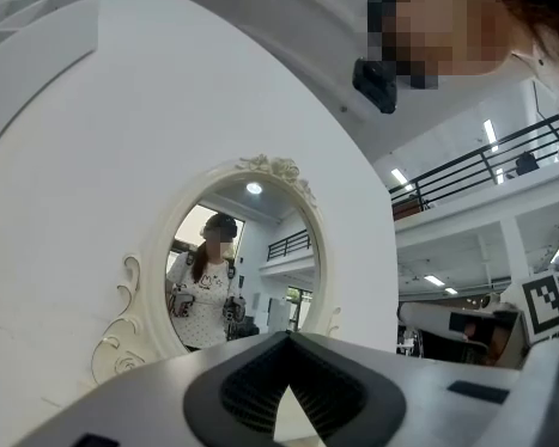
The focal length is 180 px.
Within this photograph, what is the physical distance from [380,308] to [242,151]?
0.89m

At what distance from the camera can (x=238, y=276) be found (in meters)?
0.47

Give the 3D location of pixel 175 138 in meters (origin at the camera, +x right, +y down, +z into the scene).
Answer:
(-0.303, -0.255, 0.477)

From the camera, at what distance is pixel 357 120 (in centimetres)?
415.5

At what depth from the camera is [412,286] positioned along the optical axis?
16.275 ft

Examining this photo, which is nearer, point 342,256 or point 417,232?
point 342,256

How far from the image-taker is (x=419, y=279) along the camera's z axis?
14.486 ft

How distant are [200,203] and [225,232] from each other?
10.1cm

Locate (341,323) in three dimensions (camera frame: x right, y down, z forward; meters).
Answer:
(0.212, 0.340, 0.539)

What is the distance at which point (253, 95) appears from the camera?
0.72 m

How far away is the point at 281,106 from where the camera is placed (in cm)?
80.3

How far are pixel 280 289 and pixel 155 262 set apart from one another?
1.139 ft

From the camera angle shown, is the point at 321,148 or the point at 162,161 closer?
the point at 162,161

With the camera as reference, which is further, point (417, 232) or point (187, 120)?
point (417, 232)

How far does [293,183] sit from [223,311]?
445 mm

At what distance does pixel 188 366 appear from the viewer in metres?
0.06

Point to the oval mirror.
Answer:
[241,267]

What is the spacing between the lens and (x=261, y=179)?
574 mm
